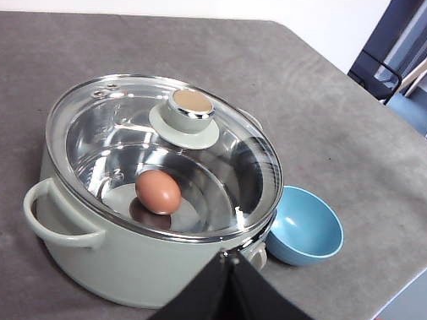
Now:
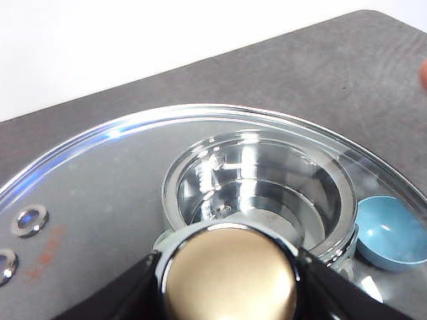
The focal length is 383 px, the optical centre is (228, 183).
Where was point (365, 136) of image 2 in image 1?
[270, 133]
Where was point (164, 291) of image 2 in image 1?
moved
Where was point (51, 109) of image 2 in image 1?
out of view
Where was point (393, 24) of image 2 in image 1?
[299, 42]
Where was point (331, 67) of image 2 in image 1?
[242, 62]
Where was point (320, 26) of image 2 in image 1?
[234, 23]
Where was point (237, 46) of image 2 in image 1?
[147, 13]
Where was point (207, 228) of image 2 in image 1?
moved
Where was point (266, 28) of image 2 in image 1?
[182, 5]
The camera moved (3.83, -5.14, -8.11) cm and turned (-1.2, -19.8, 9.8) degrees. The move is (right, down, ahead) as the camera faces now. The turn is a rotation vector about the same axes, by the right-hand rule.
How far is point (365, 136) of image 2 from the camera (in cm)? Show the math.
Same point in image 1: (270, 133)
Lens distortion: small
With the camera's turn undone = (270, 133) rotated by (1.2, 19.8, -9.8) degrees = (404, 100)
Shift in x = 404 − 365 = 39 px
Pixels from centre = 404 − 228 = 176 px
Depth = (focal length × move right − pixels from centre × move ahead) ÷ shift = (383 × 3.83 − 176 × (-8.11)) ÷ 39 = (1466.89 − (-1427.36)) ÷ 39 = 2894.25 ÷ 39 = 74.2 cm
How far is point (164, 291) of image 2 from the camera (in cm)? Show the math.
Same point in image 1: it moved, so can't triangulate
Estimated depth ≈ 10.4 cm
